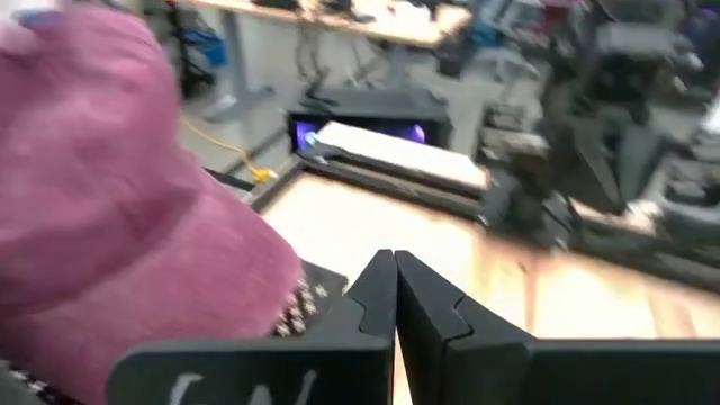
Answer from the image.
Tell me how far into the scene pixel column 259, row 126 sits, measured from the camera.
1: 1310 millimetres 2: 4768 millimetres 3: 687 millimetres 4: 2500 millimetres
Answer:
4: 2500 millimetres
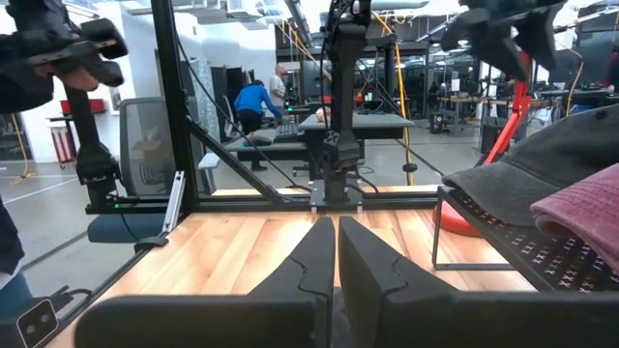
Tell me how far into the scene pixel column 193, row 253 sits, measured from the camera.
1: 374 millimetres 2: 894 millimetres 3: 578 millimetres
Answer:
3: 578 millimetres
